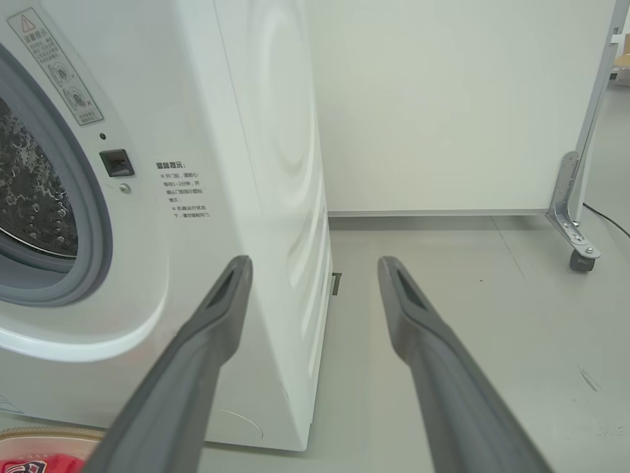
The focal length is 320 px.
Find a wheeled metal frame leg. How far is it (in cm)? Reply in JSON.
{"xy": [587, 253], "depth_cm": 73.9}
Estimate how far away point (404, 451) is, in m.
0.51
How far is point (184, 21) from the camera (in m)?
0.19
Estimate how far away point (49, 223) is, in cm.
61.1
